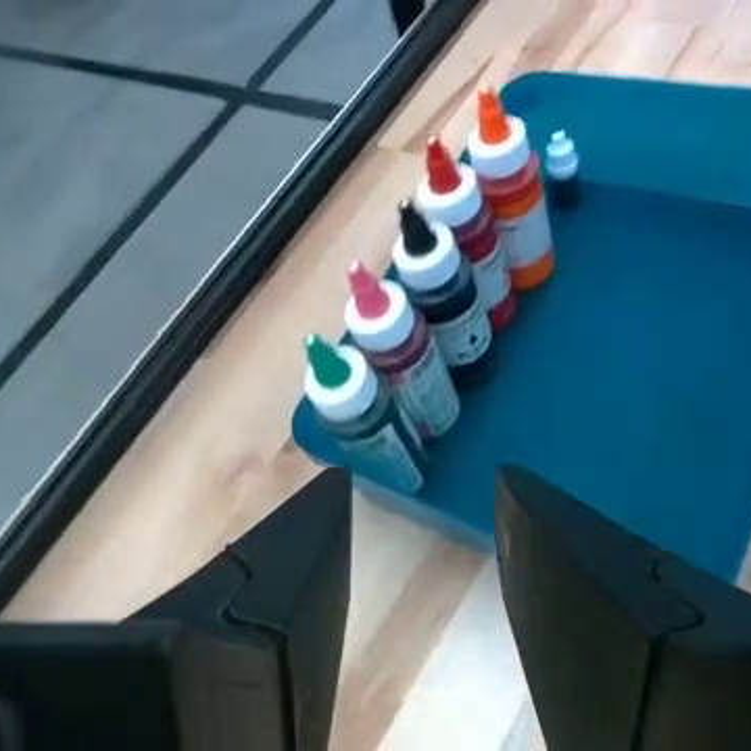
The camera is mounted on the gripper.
Straight-line check: does the small bottle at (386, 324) lie within 10 in of the fingertips?
[a] Yes
[b] No
Answer:
[a] Yes
Do your fingertips sit left of the teal tray at (656, 351)?
[a] No
[b] Yes
Answer:
[b] Yes
